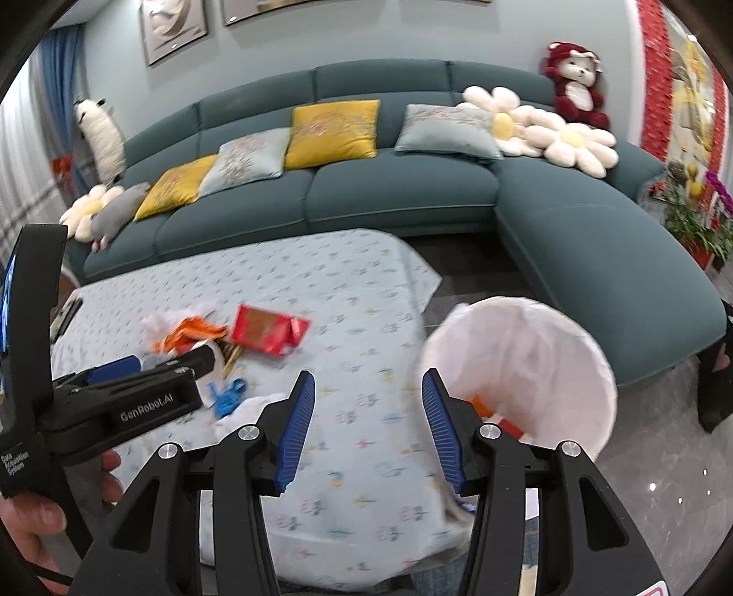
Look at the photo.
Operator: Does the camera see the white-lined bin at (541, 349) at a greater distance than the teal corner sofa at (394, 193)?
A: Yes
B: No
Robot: B
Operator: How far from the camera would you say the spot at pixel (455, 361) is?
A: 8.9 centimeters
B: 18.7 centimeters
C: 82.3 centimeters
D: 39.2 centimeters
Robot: D
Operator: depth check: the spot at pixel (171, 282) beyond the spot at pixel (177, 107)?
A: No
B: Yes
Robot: A
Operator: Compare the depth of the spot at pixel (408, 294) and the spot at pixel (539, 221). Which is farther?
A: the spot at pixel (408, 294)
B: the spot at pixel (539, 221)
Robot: B
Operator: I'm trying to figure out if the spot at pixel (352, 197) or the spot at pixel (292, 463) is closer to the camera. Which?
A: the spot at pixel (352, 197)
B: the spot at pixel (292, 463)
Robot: B
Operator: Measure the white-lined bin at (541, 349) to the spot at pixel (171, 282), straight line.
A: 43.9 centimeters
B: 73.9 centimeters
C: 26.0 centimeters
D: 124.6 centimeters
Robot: B
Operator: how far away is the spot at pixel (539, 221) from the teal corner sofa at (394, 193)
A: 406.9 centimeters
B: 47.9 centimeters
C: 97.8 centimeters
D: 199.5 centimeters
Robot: B
